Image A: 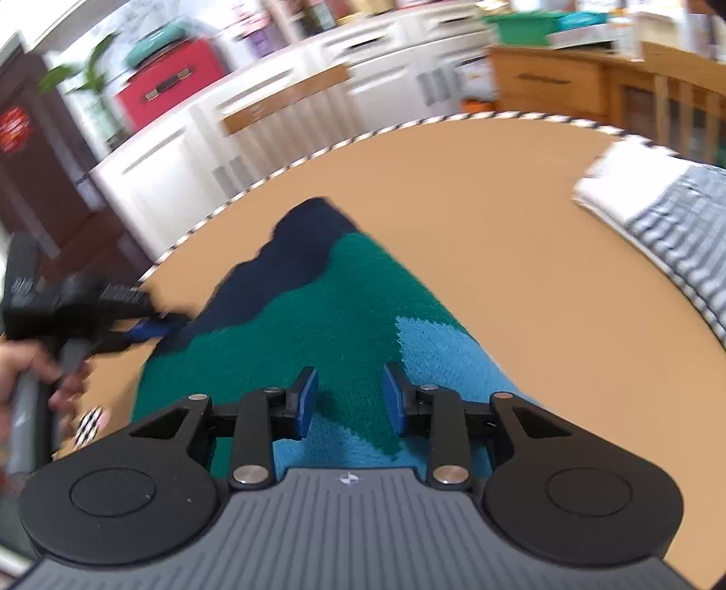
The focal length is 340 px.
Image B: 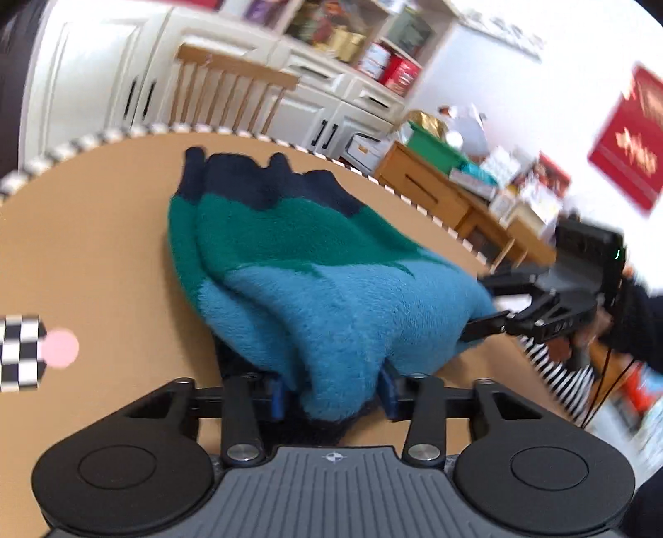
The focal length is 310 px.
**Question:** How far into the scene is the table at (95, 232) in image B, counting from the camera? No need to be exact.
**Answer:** About 0.16 m

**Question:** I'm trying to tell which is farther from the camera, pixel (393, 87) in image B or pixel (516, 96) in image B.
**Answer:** Pixel (393, 87) in image B

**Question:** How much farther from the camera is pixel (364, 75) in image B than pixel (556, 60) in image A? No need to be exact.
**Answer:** 0.61 m

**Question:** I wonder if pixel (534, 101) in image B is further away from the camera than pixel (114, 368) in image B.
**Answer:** Yes

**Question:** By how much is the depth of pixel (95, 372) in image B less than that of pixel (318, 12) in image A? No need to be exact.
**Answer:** 0.83 m

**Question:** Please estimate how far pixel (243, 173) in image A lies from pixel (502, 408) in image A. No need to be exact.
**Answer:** About 1.25 m

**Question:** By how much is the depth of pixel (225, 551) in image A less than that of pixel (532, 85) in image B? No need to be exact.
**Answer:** 1.00 m

